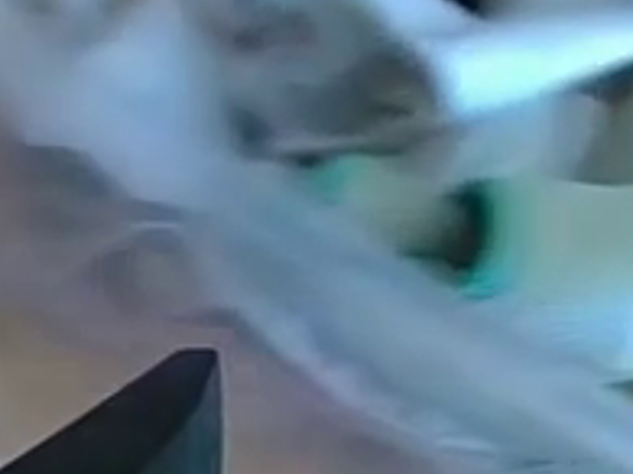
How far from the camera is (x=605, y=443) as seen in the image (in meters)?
0.237

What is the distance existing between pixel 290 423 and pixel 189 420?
0.254 metres

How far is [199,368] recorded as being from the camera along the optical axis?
0.102 metres

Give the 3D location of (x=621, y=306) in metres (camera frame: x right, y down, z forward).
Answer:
(0.066, 0.015, 0.227)

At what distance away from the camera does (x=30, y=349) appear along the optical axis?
0.320 meters

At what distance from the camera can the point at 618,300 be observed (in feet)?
0.744

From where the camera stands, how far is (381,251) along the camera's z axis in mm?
217

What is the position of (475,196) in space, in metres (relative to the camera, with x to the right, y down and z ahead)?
(0.033, -0.009, 0.220)

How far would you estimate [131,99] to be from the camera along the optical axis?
0.206 meters

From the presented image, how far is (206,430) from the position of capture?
3.74 inches

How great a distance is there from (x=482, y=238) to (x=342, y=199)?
0.099 feet

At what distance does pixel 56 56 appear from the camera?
20.3 cm

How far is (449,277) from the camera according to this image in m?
0.219

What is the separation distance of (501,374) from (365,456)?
13.2cm

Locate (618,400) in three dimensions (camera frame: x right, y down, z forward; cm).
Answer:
(6.7, 3.6, 23.3)

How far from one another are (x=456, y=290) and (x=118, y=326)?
143 millimetres

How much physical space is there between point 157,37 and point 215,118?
0.065 ft
